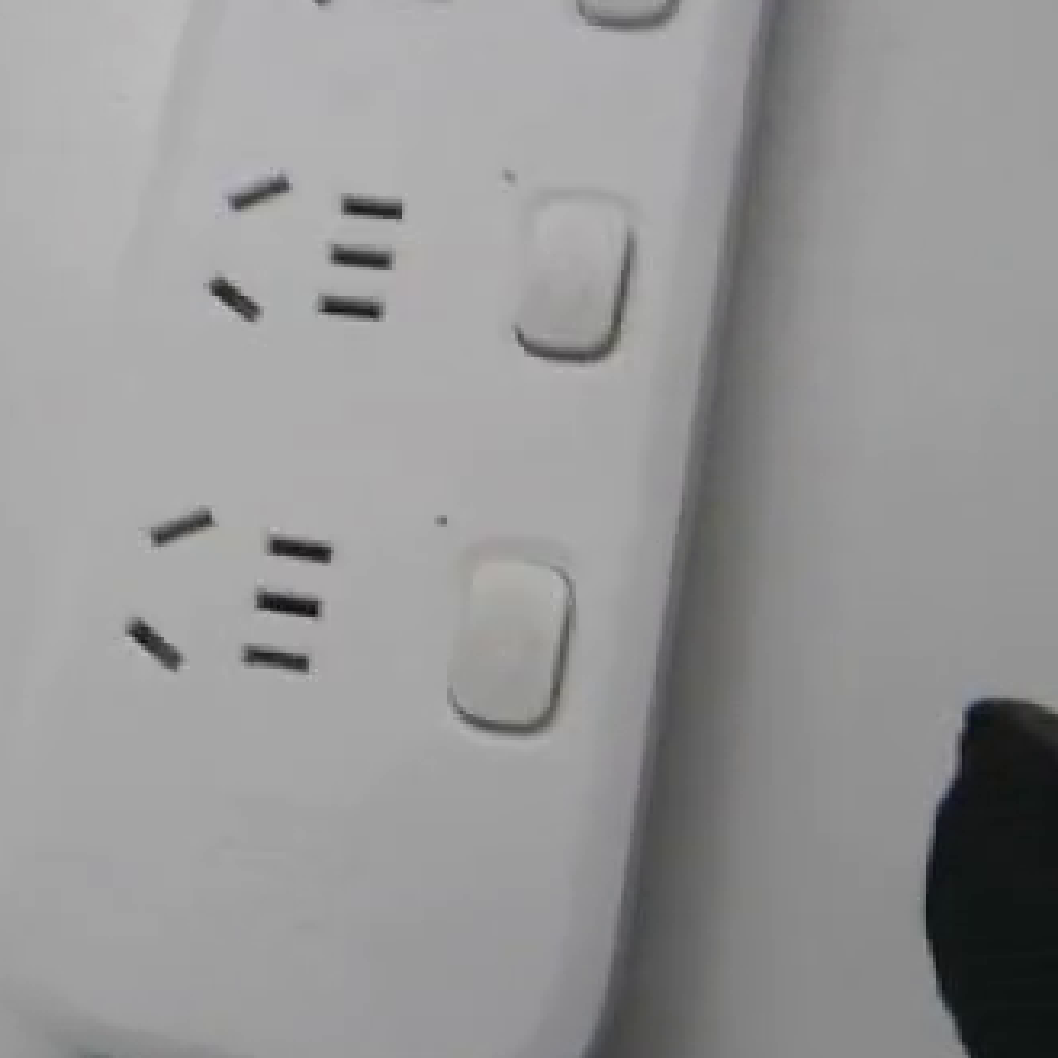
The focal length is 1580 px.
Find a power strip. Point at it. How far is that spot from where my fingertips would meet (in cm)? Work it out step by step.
Where the fingertips would meet: at (411, 877), depth ~ 12.0 cm
Power strip: at (319, 831), depth ~ 16.5 cm
Forward = object depth - fingertip depth = 16.5 - 12.0 = 4.5 cm
Right of the fingertips ~ -0.9 cm
Down from the fingertips ~ 0.7 cm
Straight-line distance = sqrt(forward**2 + right**2 + down**2) = sqrt(4.5**2 + (-0.9)**2 + 0.7**2) = 4.6 cm
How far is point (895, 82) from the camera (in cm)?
20.6
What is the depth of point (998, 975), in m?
0.108
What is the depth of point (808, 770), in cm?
18.7
